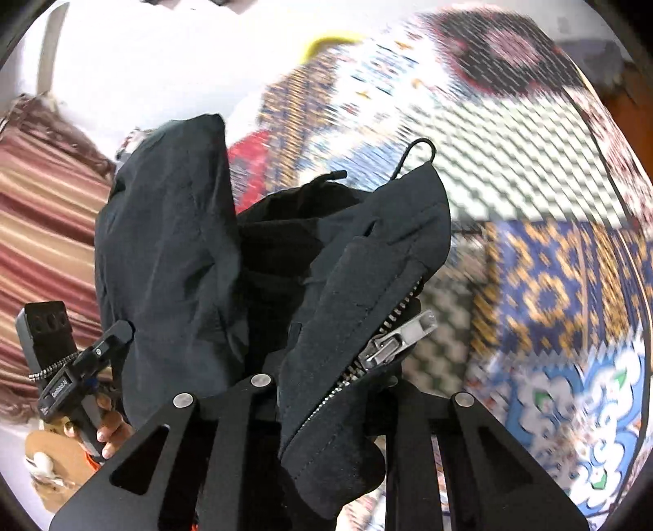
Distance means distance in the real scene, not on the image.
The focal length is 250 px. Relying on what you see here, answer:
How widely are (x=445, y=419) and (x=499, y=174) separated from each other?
0.216 meters

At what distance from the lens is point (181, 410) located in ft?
0.201

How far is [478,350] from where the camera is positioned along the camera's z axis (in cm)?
15.1

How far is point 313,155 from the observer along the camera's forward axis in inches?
12.93

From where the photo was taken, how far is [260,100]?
1.377 ft

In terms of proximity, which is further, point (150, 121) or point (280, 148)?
point (150, 121)

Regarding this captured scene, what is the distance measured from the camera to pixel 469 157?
0.197 m

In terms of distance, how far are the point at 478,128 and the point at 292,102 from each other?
0.326 metres

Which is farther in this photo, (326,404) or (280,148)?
(280,148)

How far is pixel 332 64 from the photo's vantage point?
13.85 inches

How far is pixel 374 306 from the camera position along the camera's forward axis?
0.274ft

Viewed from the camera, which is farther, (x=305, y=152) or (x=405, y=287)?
(x=305, y=152)

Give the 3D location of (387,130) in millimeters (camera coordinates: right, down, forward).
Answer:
(86, -172, 267)

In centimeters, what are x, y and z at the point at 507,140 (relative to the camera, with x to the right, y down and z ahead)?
(19.7, -13.5, 17.9)

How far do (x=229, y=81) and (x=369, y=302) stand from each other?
142.1 cm

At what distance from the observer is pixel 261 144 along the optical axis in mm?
401

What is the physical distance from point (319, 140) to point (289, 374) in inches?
13.23
